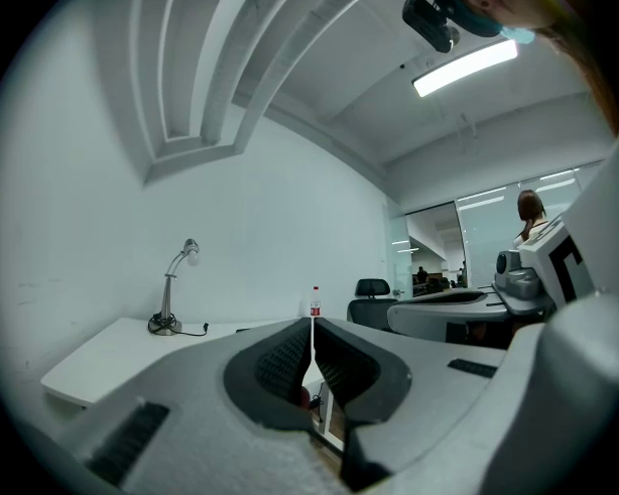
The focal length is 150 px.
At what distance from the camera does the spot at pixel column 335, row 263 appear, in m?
Roughly 1.30 metres from the viewpoint.

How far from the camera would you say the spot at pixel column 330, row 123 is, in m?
Maybe 1.87 metres.

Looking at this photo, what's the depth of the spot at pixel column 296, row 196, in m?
1.16 metres or so.

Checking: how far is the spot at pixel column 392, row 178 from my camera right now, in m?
Looks like 2.74 metres.

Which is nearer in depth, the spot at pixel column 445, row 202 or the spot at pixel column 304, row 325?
I'd say the spot at pixel column 304, row 325.

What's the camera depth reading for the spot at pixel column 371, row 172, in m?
It's 2.41 metres away.

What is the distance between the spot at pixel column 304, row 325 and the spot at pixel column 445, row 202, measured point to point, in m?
Around 3.17 metres.

